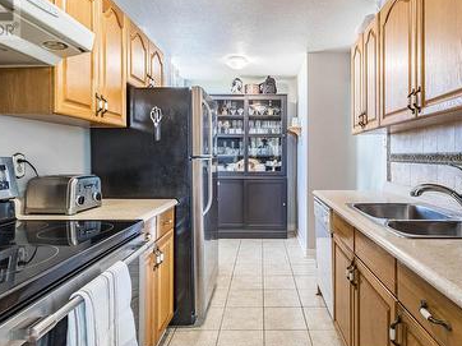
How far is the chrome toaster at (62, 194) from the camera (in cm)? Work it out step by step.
Endpoints: (23, 197), (102, 197)
Actual span ≈ 39.6 cm
Span in pixels = 102 - 23 = 79 px
Focal length ≈ 330 px
Depth = focal length * actual span / span in pixels = 330 * 39.6 / 79 = 165.4 cm
